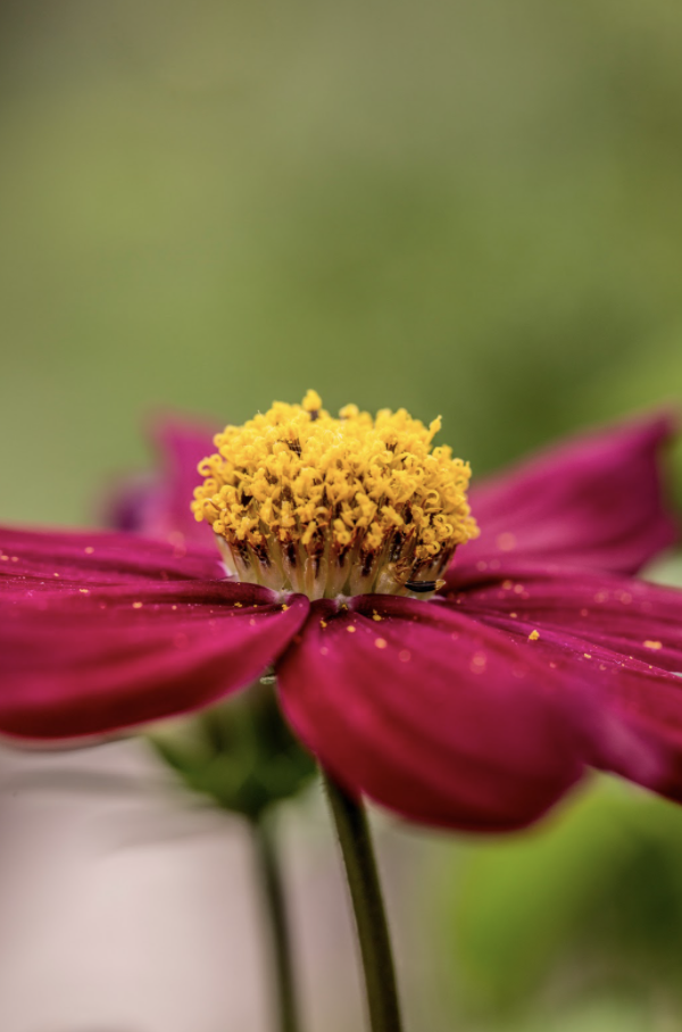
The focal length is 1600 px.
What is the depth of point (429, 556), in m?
0.093
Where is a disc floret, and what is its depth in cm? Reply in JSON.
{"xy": [335, 500], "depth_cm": 9.1}
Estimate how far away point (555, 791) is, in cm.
7.0
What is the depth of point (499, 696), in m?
0.074
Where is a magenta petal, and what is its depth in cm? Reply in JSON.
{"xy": [431, 715], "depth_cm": 7.5}
